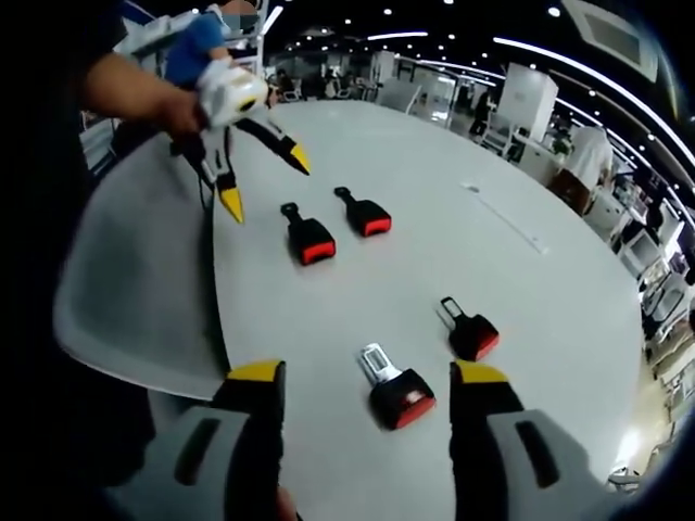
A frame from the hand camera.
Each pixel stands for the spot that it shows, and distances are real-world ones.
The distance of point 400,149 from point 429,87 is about 5.175 metres.
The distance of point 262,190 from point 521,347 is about 0.521 metres.
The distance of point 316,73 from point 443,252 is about 5.299 metres.
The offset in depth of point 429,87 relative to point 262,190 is 3.507 metres.
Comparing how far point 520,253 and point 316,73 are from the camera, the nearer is point 520,253.
